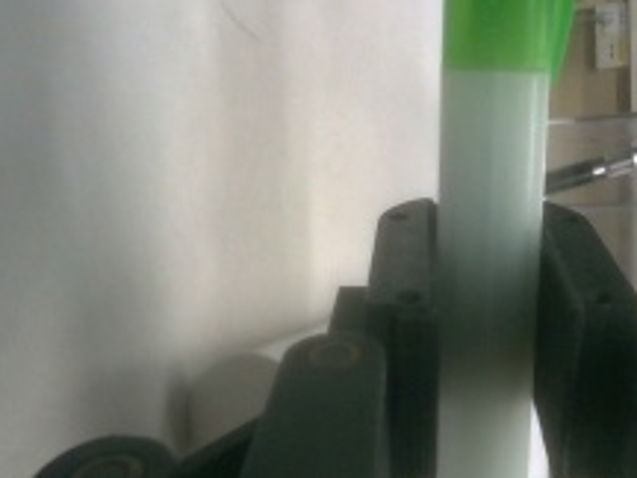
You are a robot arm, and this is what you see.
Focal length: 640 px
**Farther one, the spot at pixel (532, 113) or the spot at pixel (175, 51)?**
The spot at pixel (175, 51)

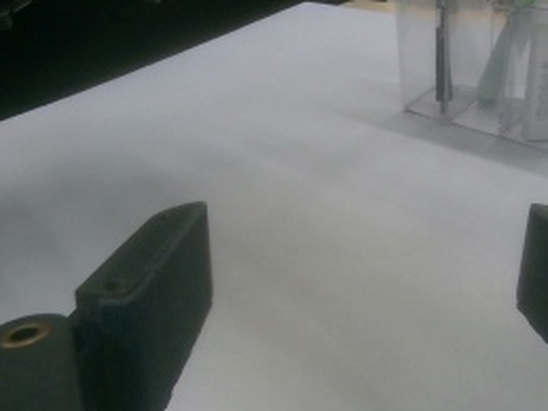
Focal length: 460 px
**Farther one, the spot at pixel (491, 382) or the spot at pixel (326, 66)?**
The spot at pixel (326, 66)

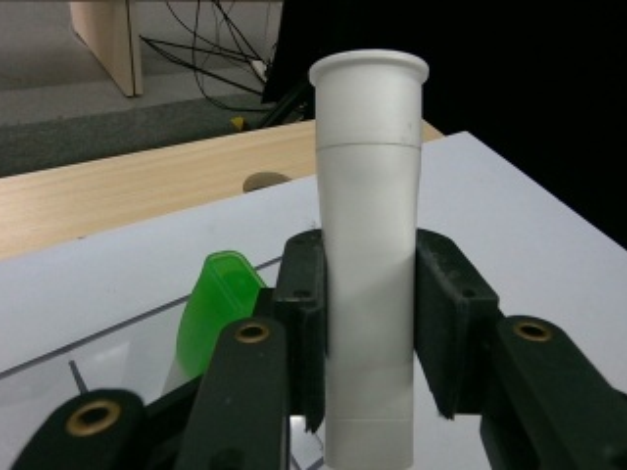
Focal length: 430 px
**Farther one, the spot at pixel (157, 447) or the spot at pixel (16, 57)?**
The spot at pixel (16, 57)

